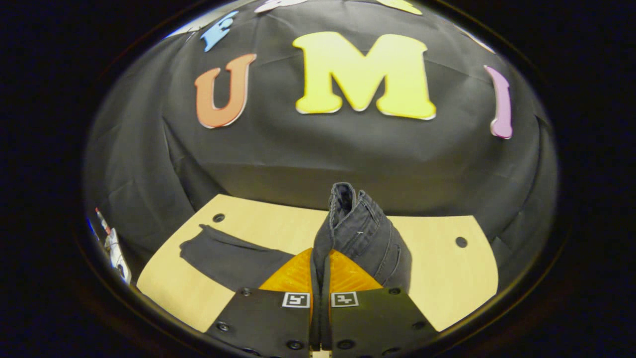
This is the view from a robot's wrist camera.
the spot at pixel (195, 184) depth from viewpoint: 65.1 centimeters
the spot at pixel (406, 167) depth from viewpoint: 39.9 centimeters
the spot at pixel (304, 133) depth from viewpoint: 42.3 centimeters
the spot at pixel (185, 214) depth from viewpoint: 61.3 centimeters
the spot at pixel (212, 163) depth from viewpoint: 54.9 centimeters
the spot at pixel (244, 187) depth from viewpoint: 58.4 centimeters
